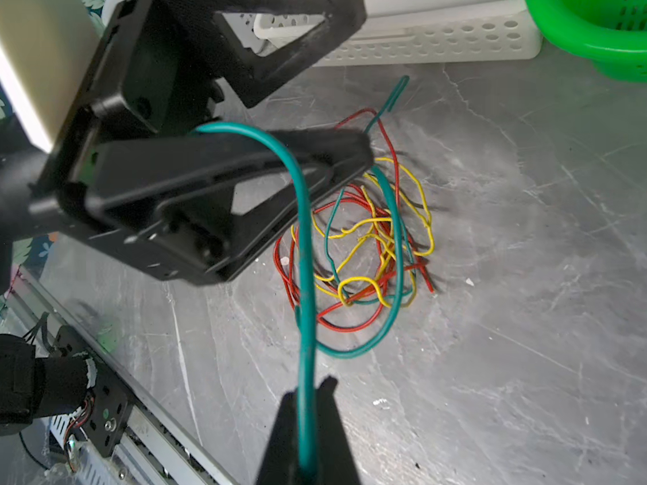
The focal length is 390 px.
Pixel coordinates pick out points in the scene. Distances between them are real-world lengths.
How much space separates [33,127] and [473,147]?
0.990 feet

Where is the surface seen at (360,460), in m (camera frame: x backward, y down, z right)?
(-0.327, 0.157, 0.027)

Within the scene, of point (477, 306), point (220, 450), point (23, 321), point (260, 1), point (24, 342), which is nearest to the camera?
point (260, 1)

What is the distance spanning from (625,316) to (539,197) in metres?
0.086

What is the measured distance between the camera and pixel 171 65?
14.4 centimetres

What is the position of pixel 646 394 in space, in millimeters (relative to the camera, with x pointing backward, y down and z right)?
(-253, 81, 188)

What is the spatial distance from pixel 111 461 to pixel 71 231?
0.444 meters

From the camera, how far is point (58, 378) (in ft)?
1.530

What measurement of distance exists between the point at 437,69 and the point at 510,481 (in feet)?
0.983

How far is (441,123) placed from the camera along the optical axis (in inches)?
13.31

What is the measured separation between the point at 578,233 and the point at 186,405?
1.283ft

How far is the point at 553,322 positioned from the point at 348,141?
22.8 centimetres

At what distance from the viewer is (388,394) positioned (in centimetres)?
32.5

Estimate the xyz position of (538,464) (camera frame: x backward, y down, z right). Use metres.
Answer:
(-0.273, 0.128, 0.134)

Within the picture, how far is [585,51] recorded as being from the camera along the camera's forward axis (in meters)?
0.208

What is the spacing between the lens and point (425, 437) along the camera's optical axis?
30.7 cm

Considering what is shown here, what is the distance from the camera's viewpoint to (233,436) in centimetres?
39.0

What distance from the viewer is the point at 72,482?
1.614ft

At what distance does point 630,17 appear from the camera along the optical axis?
27.7 cm

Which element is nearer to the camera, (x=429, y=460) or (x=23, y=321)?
(x=429, y=460)

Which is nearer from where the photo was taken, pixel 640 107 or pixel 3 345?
pixel 640 107

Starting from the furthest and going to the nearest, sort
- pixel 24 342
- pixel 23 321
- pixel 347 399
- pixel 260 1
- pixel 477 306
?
pixel 23 321 > pixel 24 342 > pixel 347 399 > pixel 477 306 > pixel 260 1

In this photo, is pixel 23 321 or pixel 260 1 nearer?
pixel 260 1
